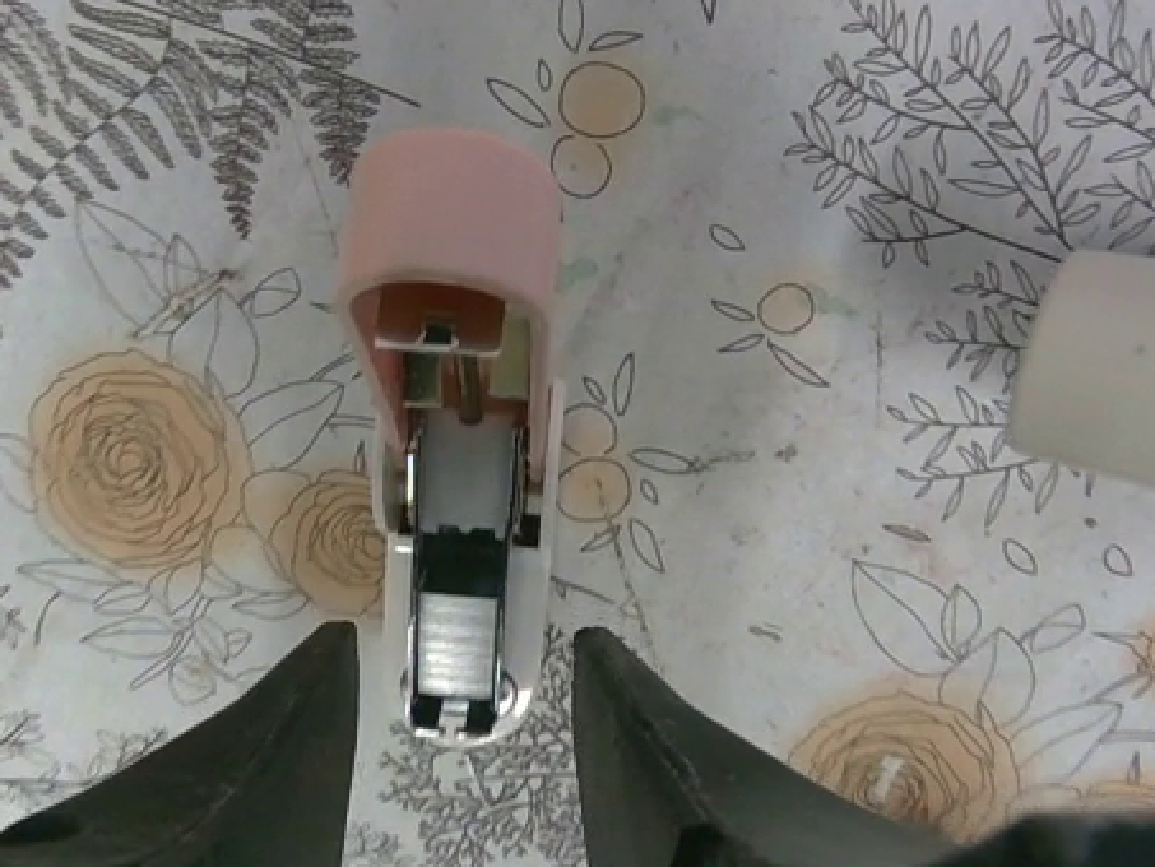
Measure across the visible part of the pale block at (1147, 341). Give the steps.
Physical size ≈ 2.1 cm
Endpoints: (1138, 482), (1153, 258)
Size in the image = √((1153 - 1138)² + (482 - 258)²) = 225 px
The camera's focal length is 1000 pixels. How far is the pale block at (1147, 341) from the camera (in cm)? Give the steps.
Depth = focal length × physical size / size in the image = 1000 × 2.1 / 225 = 9.3 cm
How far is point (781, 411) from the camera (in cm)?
16.1
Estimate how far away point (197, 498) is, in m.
0.176
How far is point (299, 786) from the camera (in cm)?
10.0
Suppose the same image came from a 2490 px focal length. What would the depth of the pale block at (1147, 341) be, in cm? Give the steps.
Depth = focal length × physical size / size in the image = 2490 × 2.1 / 225 = 23.2 cm
